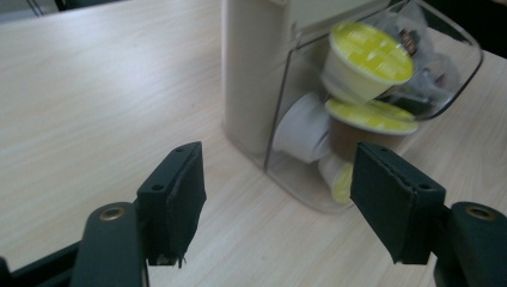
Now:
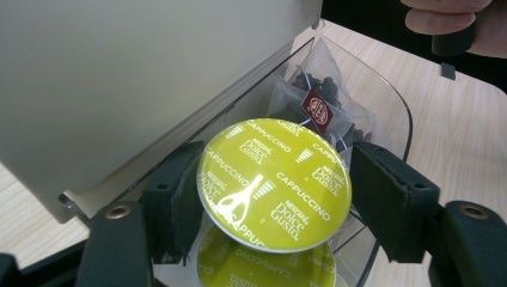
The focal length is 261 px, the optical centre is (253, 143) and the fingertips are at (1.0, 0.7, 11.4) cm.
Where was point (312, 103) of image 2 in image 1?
[404, 37]
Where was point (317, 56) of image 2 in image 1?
[408, 14]
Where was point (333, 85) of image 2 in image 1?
[417, 36]
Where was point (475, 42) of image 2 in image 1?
out of view
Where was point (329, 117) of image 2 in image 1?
[414, 51]
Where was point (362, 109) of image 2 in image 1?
[440, 54]
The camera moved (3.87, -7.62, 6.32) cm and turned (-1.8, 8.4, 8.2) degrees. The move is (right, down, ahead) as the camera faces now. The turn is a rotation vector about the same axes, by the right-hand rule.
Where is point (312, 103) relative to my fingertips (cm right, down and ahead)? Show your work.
Same point in image 1: (404, 37)
Lens distortion: small
Corrected for the turn = (404, 37) rotated by (1.8, -8.4, -8.2) degrees = (343, 18)
Parallax in y = 18 - 103 = -85 px
Pixels from centre = 18 - 143 = -125 px
Depth = (focal length * move down - pixels from centre * move ahead) / parallax = (261 * (-7.62) - (-125) * 6.32) / (-85) = (-1988.82 - (-790)) / (-85) = -1198.82 / (-85) = 14.1 cm
Right of the camera = (x - centre x) * depth / focal length = (312 - 253) * 14.1 / 261 = 3.2 cm
Down from the camera = (y - centre y) * depth / focal length = (103 - 143) * 14.1 / 261 = -2.2 cm
Offset = (right, down, depth) - fingertips = (3.2, -2.2, 14.1) - (1.0, 0.7, 11.4) = (2.2, -2.9, 2.7) cm
Between the fingers? no
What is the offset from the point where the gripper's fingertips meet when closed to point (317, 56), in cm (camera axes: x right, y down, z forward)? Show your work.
Same point in image 1: (408, 14)
Lens distortion: small
Corrected for the turn = (408, 14) rotated by (1.8, -8.4, -8.2) degrees = (343, -5)
Parallax in y = -5 - 56 = -61 px
Pixels from centre = -5 - 143 = -148 px
Depth = (focal length * move down - pixels from centre * move ahead) / parallax = (261 * (-7.62) - (-148) * 6.32) / (-61) = (-1988.82 - (-935.36)) / (-61) = -1053.46 / (-61) = 17.3 cm
Right of the camera = (x - centre x) * depth / focal length = (317 - 253) * 17.3 / 261 = 4.2 cm
Down from the camera = (y - centre y) * depth / focal length = (56 - 143) * 17.3 / 261 = -5.8 cm
Offset = (right, down, depth) - fingertips = (4.2, -5.8, 17.3) - (1.0, 0.7, 11.4) = (3.2, -6.5, 5.9) cm
Between the fingers? no
